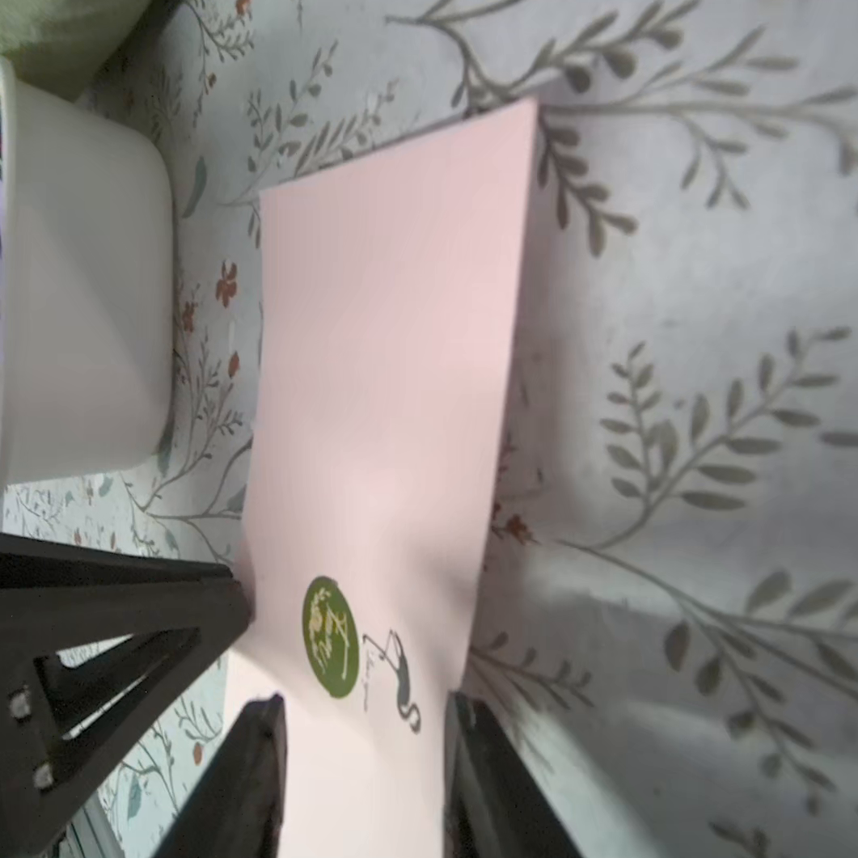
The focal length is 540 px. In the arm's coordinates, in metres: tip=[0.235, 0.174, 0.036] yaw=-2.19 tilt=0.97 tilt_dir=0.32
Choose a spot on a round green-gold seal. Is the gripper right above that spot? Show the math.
Round green-gold seal: pixel (331, 636)
Spot straight below the gripper: (463, 694)
Offset right in the image ≈ -0.046 m
Offset up in the image ≈ 0.001 m
Image right, in the arm's axes = (cos(yaw), sin(yaw)) = (cos(-2.19), sin(-2.19)) = (-0.580, -0.814)
Image up, in the arm's axes = (-sin(yaw), cos(yaw)) = (0.814, -0.580)
Move = offset right × image right + offset up × image up = -0.046 × (-0.580, -0.814) + 0.001 × (0.814, -0.580) = (0.027, 0.037) m
New position = tip + move = (0.235, 0.174) + (0.027, 0.037) = (0.262, 0.211) m
Distance to move = √(0.027² + 0.037²) = 0.046 m
Lined up (within 0.02 m)? 0.046 ≥ 0.02, so no
